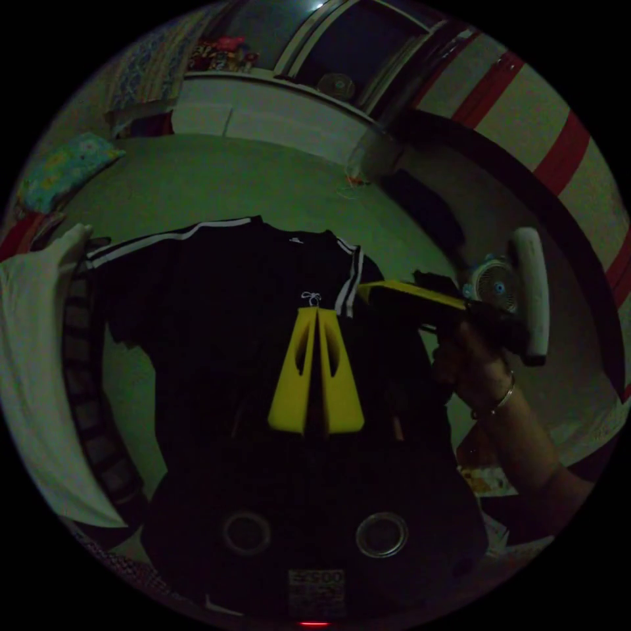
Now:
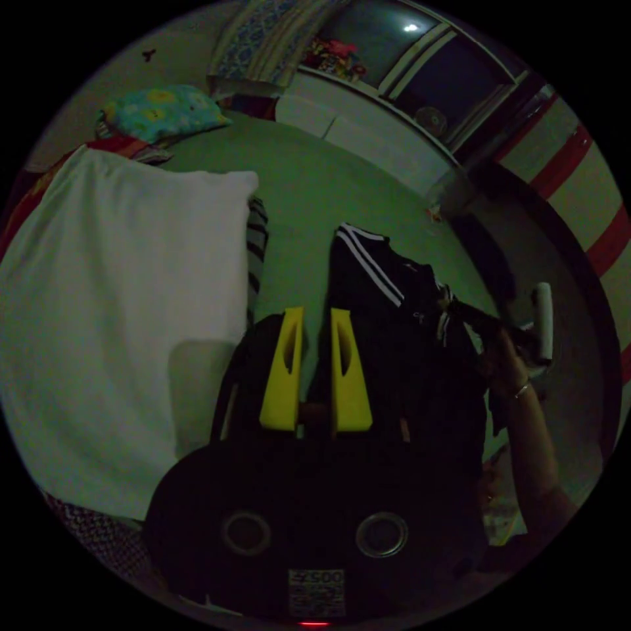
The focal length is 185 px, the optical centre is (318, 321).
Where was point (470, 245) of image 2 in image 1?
[405, 201]
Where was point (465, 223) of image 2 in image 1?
[395, 181]
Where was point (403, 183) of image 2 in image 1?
[319, 156]
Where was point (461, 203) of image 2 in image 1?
[388, 162]
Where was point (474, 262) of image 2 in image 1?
[412, 217]
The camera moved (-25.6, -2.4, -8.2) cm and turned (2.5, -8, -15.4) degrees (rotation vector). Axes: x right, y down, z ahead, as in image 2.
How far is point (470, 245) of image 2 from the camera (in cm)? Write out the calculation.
Match in image 1: (405, 201)
Lens distortion: too large to triangulate
Depth by eye ≈ 132.4 cm
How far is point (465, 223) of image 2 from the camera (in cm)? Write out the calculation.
Match in image 1: (395, 181)
Lens distortion: too large to triangulate
Depth by eye ≈ 140.1 cm
